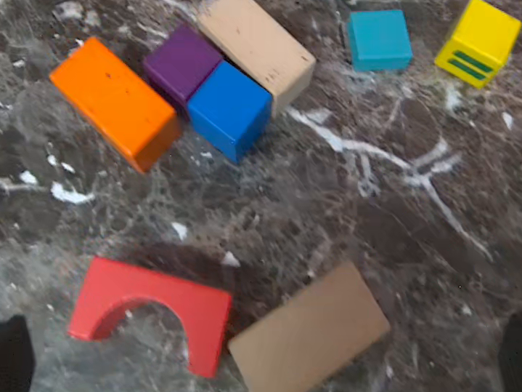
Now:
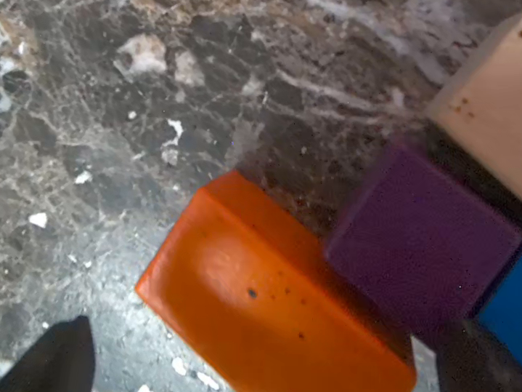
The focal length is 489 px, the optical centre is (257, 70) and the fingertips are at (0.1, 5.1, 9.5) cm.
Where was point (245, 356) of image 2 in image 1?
[99, 100]
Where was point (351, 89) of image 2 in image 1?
[171, 33]
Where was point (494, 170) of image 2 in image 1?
[215, 36]
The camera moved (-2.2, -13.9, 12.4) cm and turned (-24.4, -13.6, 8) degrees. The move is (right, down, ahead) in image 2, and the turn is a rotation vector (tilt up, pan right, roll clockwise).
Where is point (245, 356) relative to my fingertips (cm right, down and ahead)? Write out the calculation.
Same point in image 1: (99, 100)
Lens distortion: small
Corrected for the turn = (99, 100) rotated by (24.4, 13.6, -8) degrees = (207, -99)
Shift in y = -99 - 356 = -455 px
Pixels from centre = -99 - 70 = -169 px
Depth = (focal length * move down - pixels from centre * move ahead) / shift = (489 * (-13.9) - (-169) * 12.4) / (-455) = (-6797.1 - (-2095.6)) / (-455) = -4701.5 / (-455) = 10.3 cm
Right of the camera ≈ -0.2 cm
Down from the camera ≈ 5.6 cm
From the fingertips = (right, down, depth) - fingertips = (-0.2, 5.6, 10.3) - (0.1, 5.1, 9.5) = (-0.3, 0.5, 0.8) cm
Would closing now pinch that exact spot? yes
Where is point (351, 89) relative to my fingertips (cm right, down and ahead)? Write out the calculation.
Same point in image 1: (171, 33)
Lens distortion: small
Corrected for the turn = (171, 33) rotated by (24.4, 13.6, -8) degrees = (265, -190)
Shift in y = -190 - 89 = -279 px
Pixels from centre = -190 - 70 = -260 px
Depth = (focal length * move down - pixels from centre * move ahead) / shift = (489 * (-13.9) - (-260) * 12.4) / (-279) = (-6797.1 - (-3224)) / (-279) = -3573.1 / (-279) = 12.8 cm
Right of the camera = (x - centre x) * depth / focal length = (351 - 257) * 12.8 / 489 = 2.5 cm
Down from the camera = (y - centre y) * depth / focal length = (89 - 70) * 12.8 / 489 = 0.5 cm
From the fingertips = (right, down, depth) - fingertips = (2.5, 0.5, 12.8) - (0.1, 5.1, 9.5) = (2.4, -4.6, 3.3) cm
Would closing now pinch that exact spot? no
